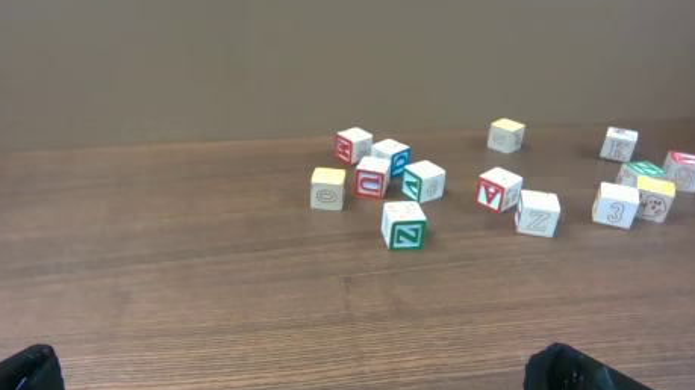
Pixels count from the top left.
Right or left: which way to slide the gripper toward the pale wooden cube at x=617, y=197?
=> right
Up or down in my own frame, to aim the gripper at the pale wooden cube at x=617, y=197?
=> down
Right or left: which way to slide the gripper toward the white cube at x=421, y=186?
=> right
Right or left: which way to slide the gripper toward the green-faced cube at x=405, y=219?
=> right
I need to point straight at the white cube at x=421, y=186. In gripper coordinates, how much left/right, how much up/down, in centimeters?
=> 11 to the right, then 13 down
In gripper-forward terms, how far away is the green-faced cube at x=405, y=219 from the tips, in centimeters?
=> 28
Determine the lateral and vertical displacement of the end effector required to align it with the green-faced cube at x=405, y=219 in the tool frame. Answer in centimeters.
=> 8 to the right, then 12 down
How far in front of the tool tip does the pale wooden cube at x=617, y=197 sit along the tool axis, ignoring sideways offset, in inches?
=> 13
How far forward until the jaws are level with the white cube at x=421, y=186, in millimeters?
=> 359
